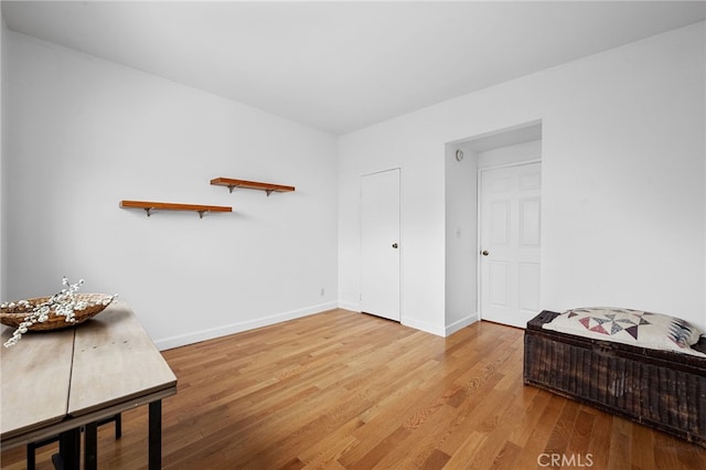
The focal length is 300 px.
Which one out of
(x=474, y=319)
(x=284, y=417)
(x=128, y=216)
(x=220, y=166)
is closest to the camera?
(x=284, y=417)

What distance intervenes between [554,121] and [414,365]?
8.52 ft

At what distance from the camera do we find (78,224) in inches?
103

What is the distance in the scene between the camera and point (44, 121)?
2492 mm

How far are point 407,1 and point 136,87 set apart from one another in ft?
8.52

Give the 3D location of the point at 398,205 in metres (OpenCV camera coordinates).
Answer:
(0.62, -0.39, 4.08)

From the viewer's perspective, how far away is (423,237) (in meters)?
3.80

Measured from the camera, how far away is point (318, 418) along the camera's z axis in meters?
2.00

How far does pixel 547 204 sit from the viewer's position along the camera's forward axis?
9.37 ft

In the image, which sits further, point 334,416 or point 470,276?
point 470,276

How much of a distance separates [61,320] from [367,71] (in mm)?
2881

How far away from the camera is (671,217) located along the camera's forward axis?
2285 mm

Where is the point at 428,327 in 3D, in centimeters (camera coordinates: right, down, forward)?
(92, 112, 369)

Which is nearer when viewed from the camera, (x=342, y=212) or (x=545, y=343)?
(x=545, y=343)

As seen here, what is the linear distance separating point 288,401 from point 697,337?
2.87m

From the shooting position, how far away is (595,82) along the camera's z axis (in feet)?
8.54

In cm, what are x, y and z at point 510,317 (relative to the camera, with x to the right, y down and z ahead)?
(203, 106, 393)

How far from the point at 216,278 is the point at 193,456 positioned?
6.67 ft

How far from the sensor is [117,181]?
2809 mm

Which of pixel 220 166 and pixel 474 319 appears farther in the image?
pixel 474 319

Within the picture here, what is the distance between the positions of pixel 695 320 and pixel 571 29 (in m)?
2.32

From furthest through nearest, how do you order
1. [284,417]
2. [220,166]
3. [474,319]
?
[474,319]
[220,166]
[284,417]

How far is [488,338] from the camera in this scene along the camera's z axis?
3.47 metres
